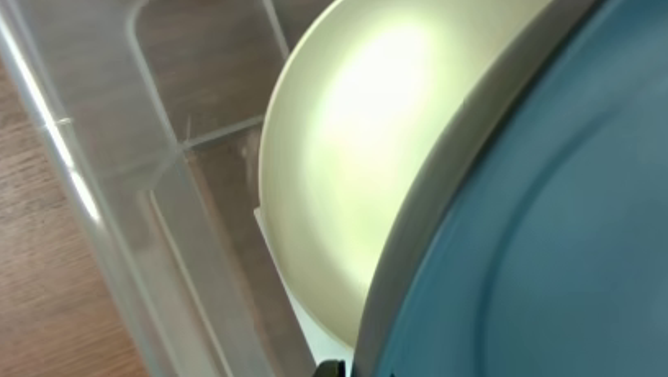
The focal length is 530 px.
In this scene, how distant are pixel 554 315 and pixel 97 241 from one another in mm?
233

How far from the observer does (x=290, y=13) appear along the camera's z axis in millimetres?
279

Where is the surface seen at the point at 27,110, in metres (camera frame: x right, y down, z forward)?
(-0.149, -0.038, 0.265)

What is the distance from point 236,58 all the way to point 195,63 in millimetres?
21

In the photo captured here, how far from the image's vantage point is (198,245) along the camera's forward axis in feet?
0.936

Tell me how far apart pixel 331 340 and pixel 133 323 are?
4.17 inches

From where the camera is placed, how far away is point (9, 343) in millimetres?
276

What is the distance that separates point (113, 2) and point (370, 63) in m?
0.129

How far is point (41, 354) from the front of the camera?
0.915 feet

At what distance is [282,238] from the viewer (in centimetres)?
26.5

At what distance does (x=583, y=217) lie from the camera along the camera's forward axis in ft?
0.372

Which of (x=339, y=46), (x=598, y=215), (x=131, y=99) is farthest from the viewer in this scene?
(x=131, y=99)

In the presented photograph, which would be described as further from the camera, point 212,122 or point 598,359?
point 212,122

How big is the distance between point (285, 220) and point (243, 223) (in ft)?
0.111

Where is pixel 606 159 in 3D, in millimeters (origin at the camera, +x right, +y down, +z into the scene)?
(58, -6, 109)

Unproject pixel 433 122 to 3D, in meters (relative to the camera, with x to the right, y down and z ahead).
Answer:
(0.052, -0.035, 0.278)

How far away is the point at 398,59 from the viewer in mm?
267

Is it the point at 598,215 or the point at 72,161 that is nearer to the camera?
the point at 598,215

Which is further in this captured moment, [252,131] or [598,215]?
[252,131]

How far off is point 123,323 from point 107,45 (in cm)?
14.3

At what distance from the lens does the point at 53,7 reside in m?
0.262

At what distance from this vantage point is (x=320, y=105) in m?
0.261

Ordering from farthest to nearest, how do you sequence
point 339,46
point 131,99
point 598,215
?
point 131,99
point 339,46
point 598,215
